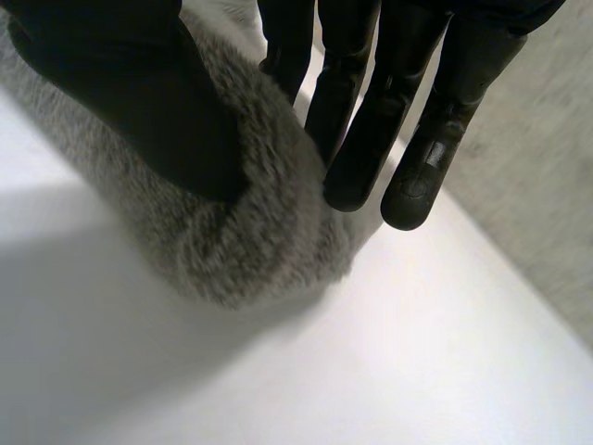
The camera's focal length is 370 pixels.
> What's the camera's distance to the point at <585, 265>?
50 cm.
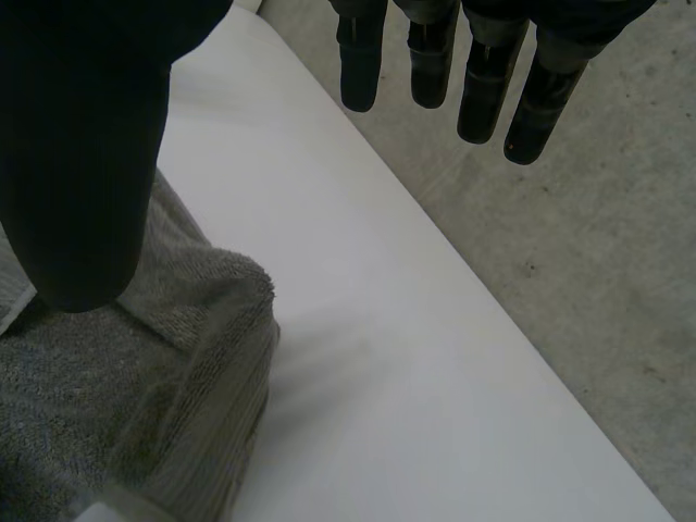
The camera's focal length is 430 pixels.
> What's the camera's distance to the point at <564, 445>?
53 cm.
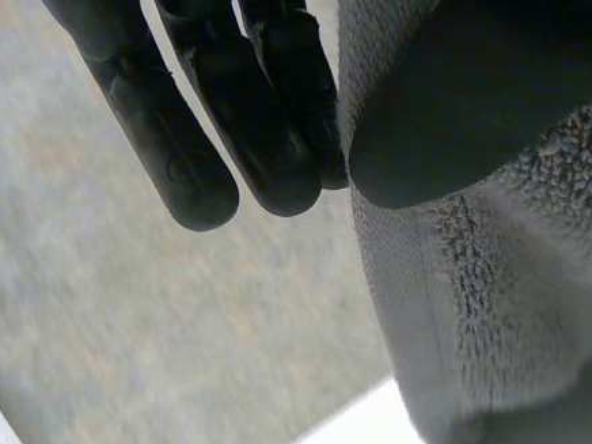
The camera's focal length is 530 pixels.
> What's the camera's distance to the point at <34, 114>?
60 cm.
